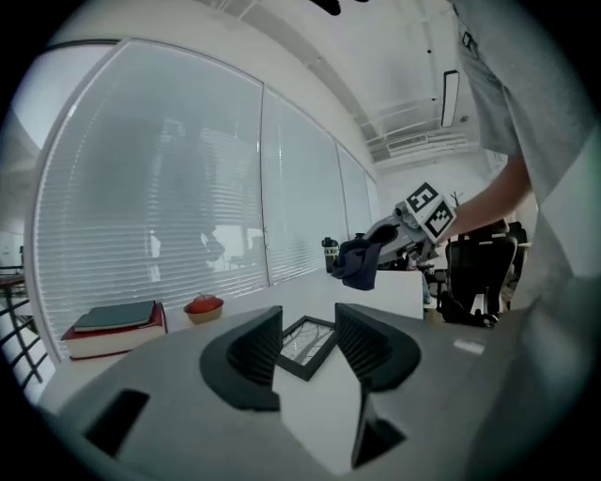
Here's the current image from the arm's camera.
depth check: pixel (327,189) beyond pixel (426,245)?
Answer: Yes.
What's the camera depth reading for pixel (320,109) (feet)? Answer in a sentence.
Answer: The distance from the camera to pixel (320,109) is 4.5 ft.
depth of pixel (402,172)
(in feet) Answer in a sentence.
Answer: Looking through the camera, pixel (402,172) is about 9.0 ft away.
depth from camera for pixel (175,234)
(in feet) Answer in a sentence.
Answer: In this image, the depth of pixel (175,234) is roughly 1.5 ft.
